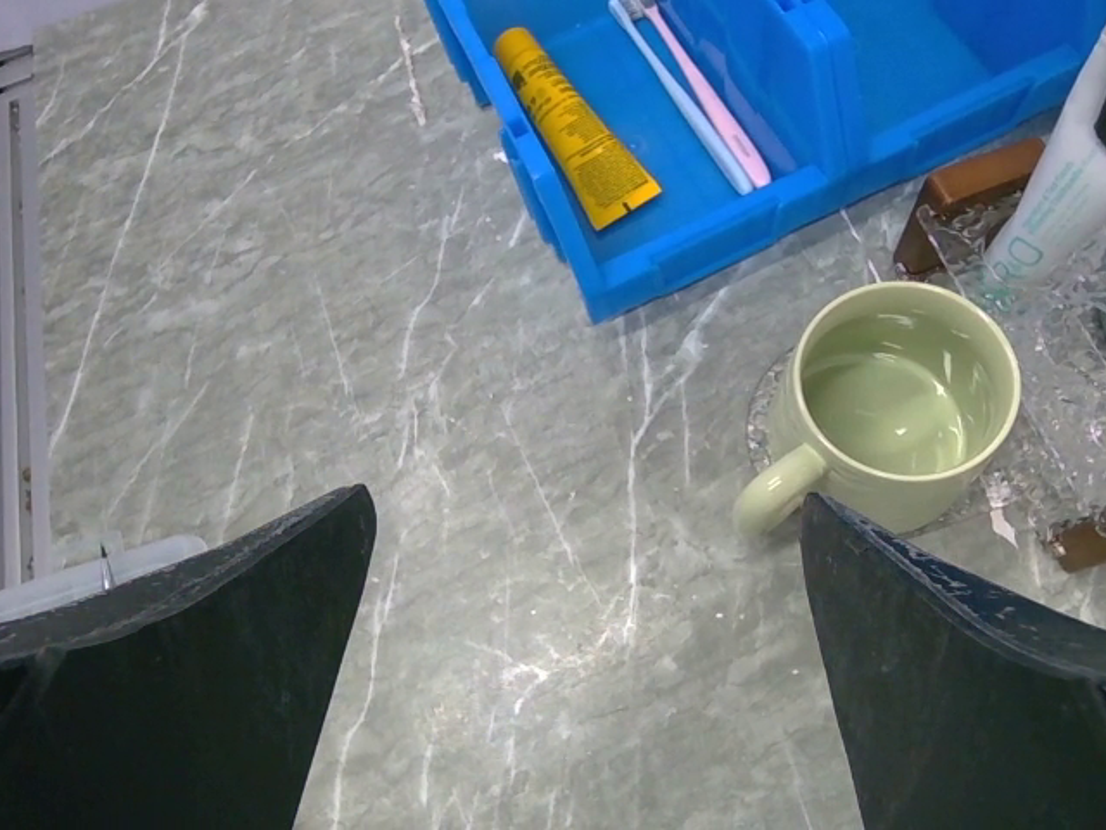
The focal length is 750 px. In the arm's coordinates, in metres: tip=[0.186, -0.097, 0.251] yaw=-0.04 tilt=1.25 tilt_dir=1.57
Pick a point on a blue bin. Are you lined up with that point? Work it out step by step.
Blue bin: at (695, 256)
Going straight down, the gripper lands at: (647, 625)
Error right in the picture: about 0.028 m
Error up in the picture: about 0.184 m
Picture right, in the arm's axes = (cos(yaw), sin(yaw)) = (cos(-0.04), sin(-0.04)) = (0.999, -0.040)
Picture up, in the arm's axes = (-sin(yaw), cos(yaw)) = (0.040, 0.999)
Move = error right * picture right + error up * picture up = 0.028 * (0.999, -0.040) + 0.184 * (0.040, 0.999) = (0.035, 0.183) m
Goal = tip + move = (0.186, -0.097) + (0.035, 0.183) = (0.221, 0.086) m
Length of the move = sqrt(0.035^2 + 0.183^2) = 0.186 m
Lined up (within 0.02 m)? 0.186 >= 0.02, so no
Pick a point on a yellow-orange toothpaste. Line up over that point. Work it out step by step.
Yellow-orange toothpaste: at (576, 130)
Going straight down, the gripper lands at: (647, 625)
Error right in the picture: about -0.042 m
Error up in the picture: about 0.289 m
Picture right, in the arm's axes = (cos(yaw), sin(yaw)) = (cos(-0.04), sin(-0.04)) = (0.999, -0.040)
Picture up, in the arm's axes = (-sin(yaw), cos(yaw)) = (0.040, 0.999)
Move = error right * picture right + error up * picture up = -0.042 * (0.999, -0.040) + 0.289 * (0.040, 0.999) = (-0.030, 0.290) m
Goal = tip + move = (0.186, -0.097) + (-0.030, 0.290) = (0.156, 0.193) m
Length of the move = sqrt((-0.030)^2 + 0.290^2) = 0.292 m
Lined up to begin with (within 0.02 m)? 0.292 >= 0.02, so no
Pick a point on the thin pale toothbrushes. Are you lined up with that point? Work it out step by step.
Thin pale toothbrushes: at (724, 127)
Going straight down, the gripper lands at: (647, 625)
Error right in the picture: about 0.048 m
Error up in the picture: about 0.292 m
Picture right, in the arm's axes = (cos(yaw), sin(yaw)) = (cos(-0.04), sin(-0.04)) = (0.999, -0.040)
Picture up, in the arm's axes = (-sin(yaw), cos(yaw)) = (0.040, 0.999)
Move = error right * picture right + error up * picture up = 0.048 * (0.999, -0.040) + 0.292 * (0.040, 0.999) = (0.060, 0.290) m
Goal = tip + move = (0.186, -0.097) + (0.060, 0.290) = (0.246, 0.193) m
Length of the move = sqrt(0.060^2 + 0.290^2) = 0.296 m
Lined up (within 0.02 m)? 0.296 >= 0.02, so no
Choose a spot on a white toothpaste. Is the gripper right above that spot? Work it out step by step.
White toothpaste: at (1074, 172)
Going straight down, the gripper lands at: (647, 625)
Error right in the picture: about 0.172 m
Error up in the picture: about 0.157 m
Picture right, in the arm's axes = (cos(yaw), sin(yaw)) = (cos(-0.04), sin(-0.04)) = (0.999, -0.040)
Picture up, in the arm's axes = (-sin(yaw), cos(yaw)) = (0.040, 0.999)
Move = error right * picture right + error up * picture up = 0.172 * (0.999, -0.040) + 0.157 * (0.040, 0.999) = (0.178, 0.150) m
Goal = tip + move = (0.186, -0.097) + (0.178, 0.150) = (0.364, 0.053) m
Length of the move = sqrt(0.178^2 + 0.150^2) = 0.233 m
Lined up (within 0.02 m)? 0.233 >= 0.02, so no
